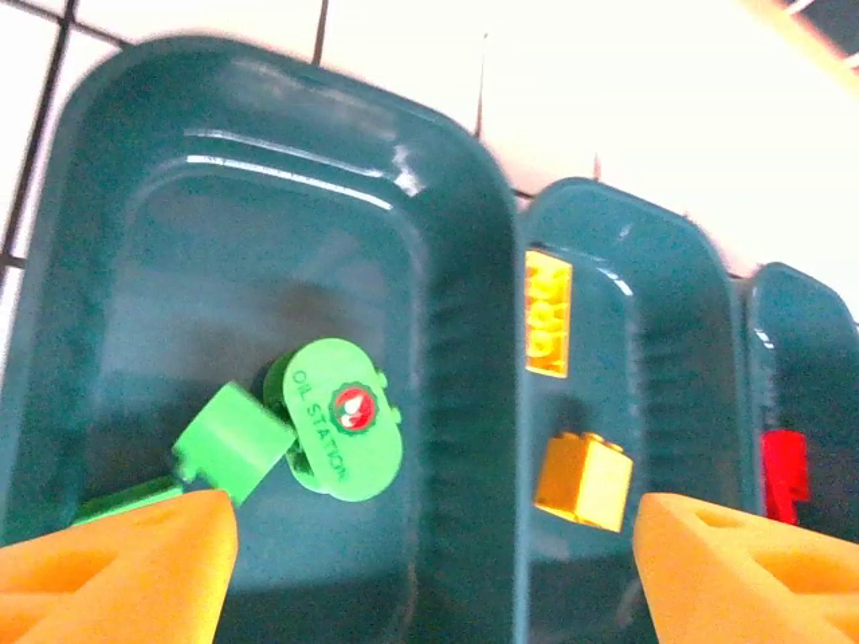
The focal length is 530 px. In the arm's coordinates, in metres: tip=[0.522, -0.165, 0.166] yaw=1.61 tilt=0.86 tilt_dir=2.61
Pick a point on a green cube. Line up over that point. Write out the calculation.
Green cube: pixel (235, 440)
Going straight down, the gripper lands at: (260, 483)
Offset right in the image ≈ -0.010 m
Offset up in the image ≈ 0.014 m
Image right, in the arm's axes = (cos(yaw), sin(yaw)) = (cos(1.61), sin(1.61)) = (-0.039, 0.999)
Image up, in the arm's axes = (-sin(yaw), cos(yaw)) = (-0.999, -0.039)
Move = offset right × image right + offset up × image up = -0.010 × (-0.039, 0.999) + 0.014 × (-0.999, -0.039) = (-0.014, -0.011) m
Target = tip + move = (0.522, -0.165) + (-0.014, -0.011) = (0.508, -0.176) m
Length of the move = √((-0.014)² + (-0.011)²) = 0.018 m
Lined up before moving (within 0.02 m)? 0.018 < 0.02, so yes
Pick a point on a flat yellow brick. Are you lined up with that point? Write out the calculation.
Flat yellow brick: pixel (546, 311)
Going straight down, the gripper lands at: (260, 483)
Offset right in the image ≈ 0.145 m
Offset up in the image ≈ 0.084 m
Image right, in the arm's axes = (cos(yaw), sin(yaw)) = (cos(1.61), sin(1.61)) = (-0.039, 0.999)
Image up, in the arm's axes = (-sin(yaw), cos(yaw)) = (-0.999, -0.039)
Move = offset right × image right + offset up × image up = 0.145 × (-0.039, 0.999) + 0.084 × (-0.999, -0.039) = (-0.090, 0.142) m
Target = tip + move = (0.522, -0.165) + (-0.090, 0.142) = (0.432, -0.023) m
Length of the move = √((-0.090)² + 0.142²) = 0.168 m
Lined up (within 0.02 m)? 0.168 ≥ 0.02, so no
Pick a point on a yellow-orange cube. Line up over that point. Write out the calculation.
Yellow-orange cube: pixel (583, 478)
Going straight down, the gripper lands at: (260, 483)
Offset right in the image ≈ 0.160 m
Offset up in the image ≈ -0.001 m
Image right, in the arm's axes = (cos(yaw), sin(yaw)) = (cos(1.61), sin(1.61)) = (-0.039, 0.999)
Image up, in the arm's axes = (-sin(yaw), cos(yaw)) = (-0.999, -0.039)
Move = offset right × image right + offset up × image up = 0.160 × (-0.039, 0.999) + (-0.001) × (-0.999, -0.039) = (-0.005, 0.160) m
Target = tip + move = (0.522, -0.165) + (-0.005, 0.160) = (0.517, -0.005) m
Length of the move = √((-0.005)² + 0.160²) = 0.160 m
Lined up before moving (within 0.02 m)? 0.160 ≥ 0.02, so no
